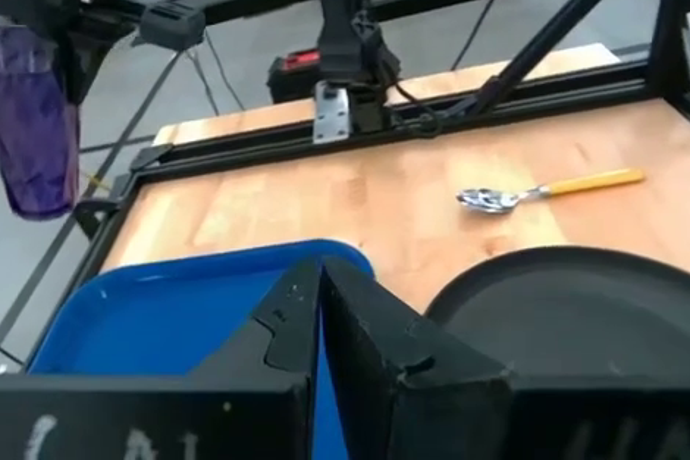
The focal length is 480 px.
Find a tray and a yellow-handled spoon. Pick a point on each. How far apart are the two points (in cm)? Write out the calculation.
Tray: at (150, 318), depth ≈ 52.5 cm
Yellow-handled spoon: at (486, 200), depth ≈ 51.7 cm
Gap in the image plane ≈ 39.1 cm
Depth gap = 52.5 - 51.7 = 0.8 cm
Distance = sqrt(gap in the image plane^2 + depth gap^2) = sqrt(39.1^2 + 0.8^2) = 39.1 cm
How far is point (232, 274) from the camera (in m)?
0.543
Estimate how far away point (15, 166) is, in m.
0.391
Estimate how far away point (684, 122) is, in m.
0.548
